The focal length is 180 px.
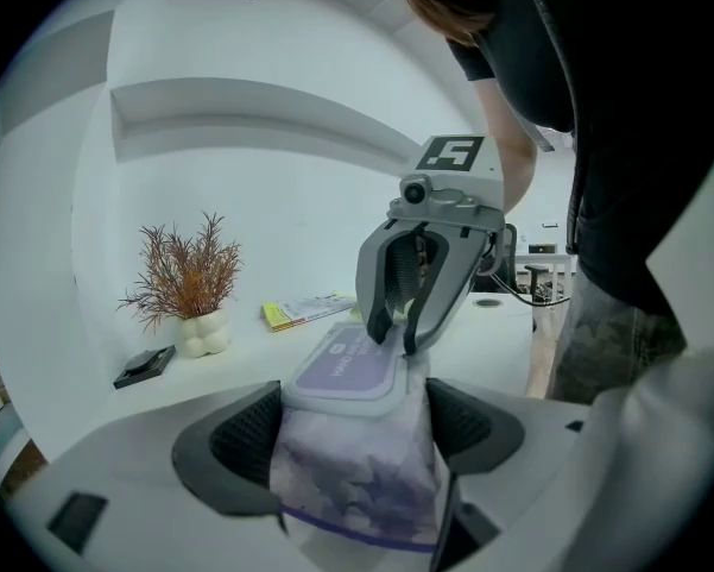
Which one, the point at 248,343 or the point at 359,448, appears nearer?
the point at 359,448

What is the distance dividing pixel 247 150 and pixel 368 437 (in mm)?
749

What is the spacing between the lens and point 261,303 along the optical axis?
1.742 ft

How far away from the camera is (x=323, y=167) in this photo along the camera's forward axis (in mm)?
642

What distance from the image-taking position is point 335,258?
700mm

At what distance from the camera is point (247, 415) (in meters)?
0.062

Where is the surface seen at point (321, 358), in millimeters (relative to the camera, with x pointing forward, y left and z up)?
(116, 24, -50)

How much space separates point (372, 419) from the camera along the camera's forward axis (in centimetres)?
7.3

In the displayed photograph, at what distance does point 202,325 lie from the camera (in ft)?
0.902

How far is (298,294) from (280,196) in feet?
1.130

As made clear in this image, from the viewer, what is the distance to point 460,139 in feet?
0.406

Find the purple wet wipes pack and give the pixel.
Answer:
(352, 462)

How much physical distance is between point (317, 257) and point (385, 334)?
1.897 feet

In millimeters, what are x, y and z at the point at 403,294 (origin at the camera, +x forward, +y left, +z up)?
(177, -47, -8)

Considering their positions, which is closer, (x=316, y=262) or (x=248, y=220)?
(x=248, y=220)

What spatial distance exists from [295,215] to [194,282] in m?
0.417

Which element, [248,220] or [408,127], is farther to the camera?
[408,127]

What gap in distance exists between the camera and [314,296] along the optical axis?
643 mm
